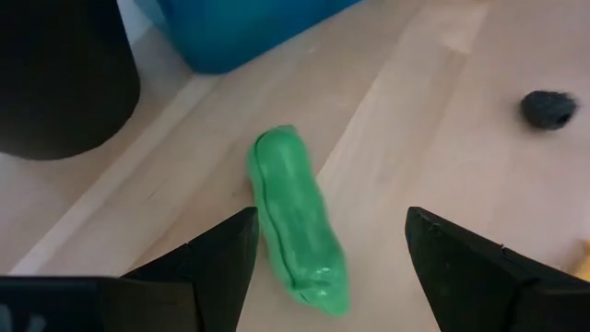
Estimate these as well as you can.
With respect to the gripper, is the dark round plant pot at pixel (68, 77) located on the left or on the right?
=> left
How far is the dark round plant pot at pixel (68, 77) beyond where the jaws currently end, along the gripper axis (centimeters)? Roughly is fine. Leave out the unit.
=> 2
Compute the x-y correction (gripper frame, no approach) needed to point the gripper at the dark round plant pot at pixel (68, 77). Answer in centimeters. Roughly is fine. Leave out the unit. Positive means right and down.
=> [-10, -5]
